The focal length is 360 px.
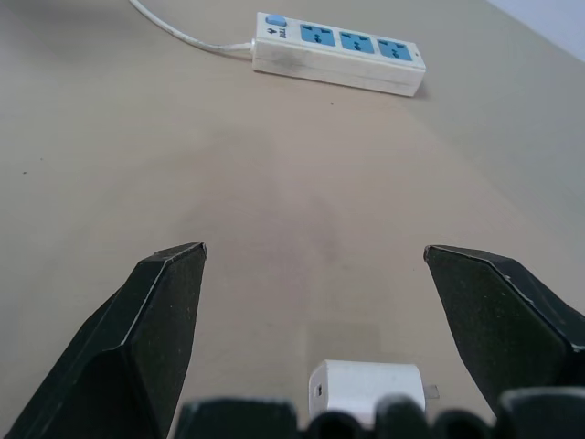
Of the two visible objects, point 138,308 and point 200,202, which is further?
point 200,202

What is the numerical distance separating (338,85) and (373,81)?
0.04m

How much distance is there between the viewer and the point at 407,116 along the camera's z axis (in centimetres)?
38.0

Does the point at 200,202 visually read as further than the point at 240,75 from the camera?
No

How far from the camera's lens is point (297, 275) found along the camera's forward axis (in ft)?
0.77

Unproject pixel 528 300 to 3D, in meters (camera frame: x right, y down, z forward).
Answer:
(0.044, 0.015, 0.065)

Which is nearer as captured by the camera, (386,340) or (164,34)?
(386,340)

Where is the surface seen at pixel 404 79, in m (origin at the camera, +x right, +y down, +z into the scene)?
(0.119, -0.144, 0.369)

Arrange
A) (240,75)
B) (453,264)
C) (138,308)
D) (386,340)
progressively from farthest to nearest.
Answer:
(240,75), (386,340), (453,264), (138,308)

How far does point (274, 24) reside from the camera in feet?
1.12

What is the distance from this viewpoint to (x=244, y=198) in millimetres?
266

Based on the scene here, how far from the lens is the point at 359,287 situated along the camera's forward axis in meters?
0.24

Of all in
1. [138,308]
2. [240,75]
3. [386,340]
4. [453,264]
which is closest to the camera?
[138,308]

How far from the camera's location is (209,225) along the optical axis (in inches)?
9.62

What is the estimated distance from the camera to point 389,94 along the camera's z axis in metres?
0.39

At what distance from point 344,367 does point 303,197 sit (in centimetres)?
13.7

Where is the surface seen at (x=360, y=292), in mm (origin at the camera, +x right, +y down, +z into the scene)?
(47, 48, 237)

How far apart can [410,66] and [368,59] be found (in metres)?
0.04

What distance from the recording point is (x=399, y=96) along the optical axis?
0.40m

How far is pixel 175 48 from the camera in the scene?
36.0 cm

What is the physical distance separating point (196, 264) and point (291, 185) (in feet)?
0.64

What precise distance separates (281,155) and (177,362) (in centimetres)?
24.1

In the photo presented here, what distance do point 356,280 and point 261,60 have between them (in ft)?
0.77
